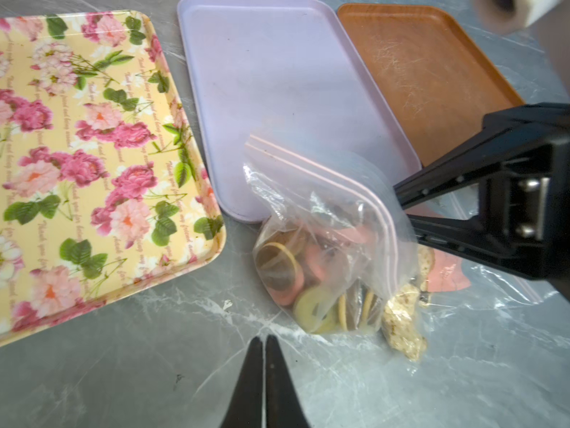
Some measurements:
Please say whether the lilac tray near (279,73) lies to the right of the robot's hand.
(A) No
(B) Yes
(B) Yes
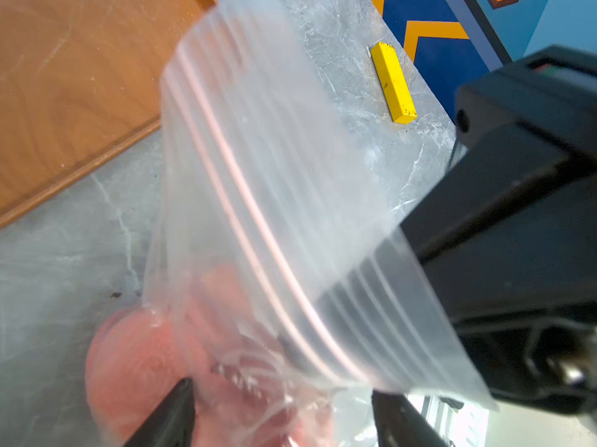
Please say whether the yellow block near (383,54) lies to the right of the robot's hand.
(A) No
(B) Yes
(B) Yes
